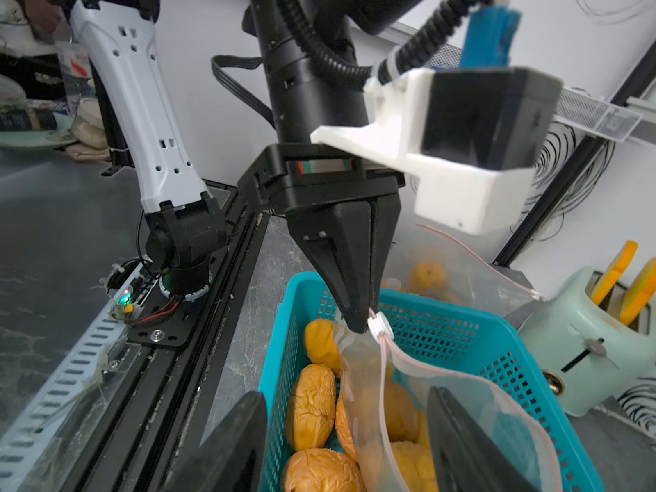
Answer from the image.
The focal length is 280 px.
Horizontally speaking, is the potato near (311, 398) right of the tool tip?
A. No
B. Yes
A.
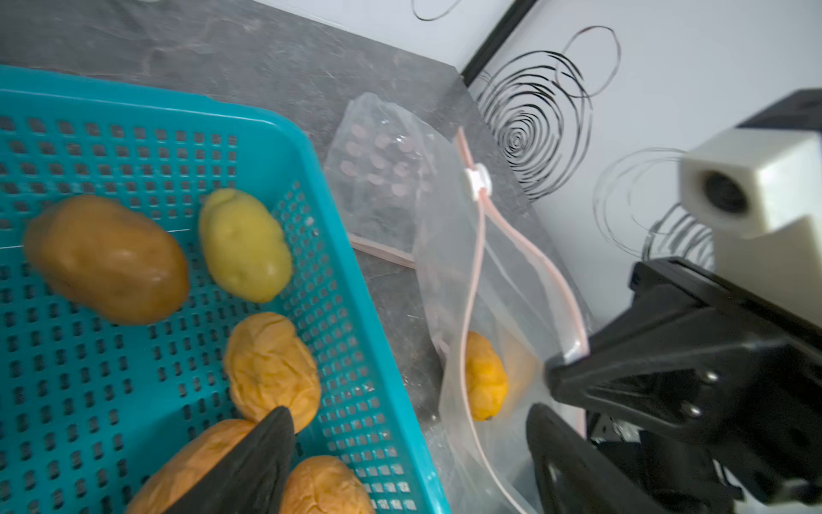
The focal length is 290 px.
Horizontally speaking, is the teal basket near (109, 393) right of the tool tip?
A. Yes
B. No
B.
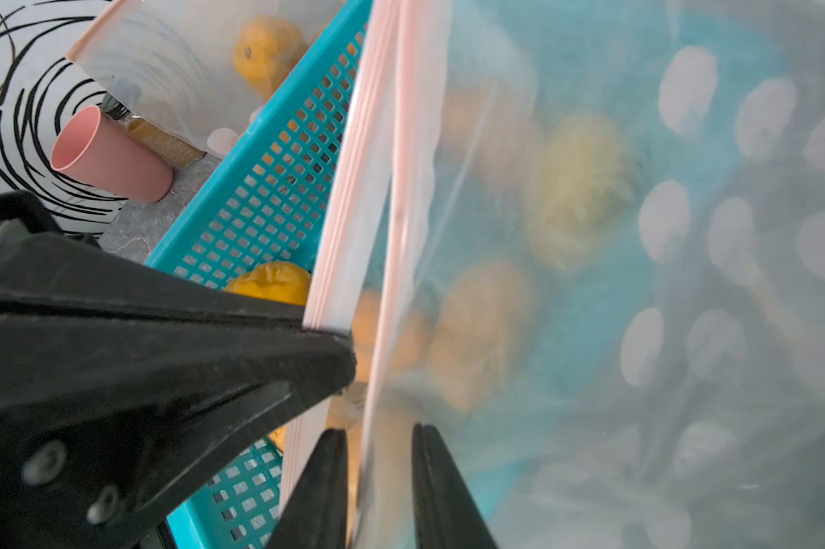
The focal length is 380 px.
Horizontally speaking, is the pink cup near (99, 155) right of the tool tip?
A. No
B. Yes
A.
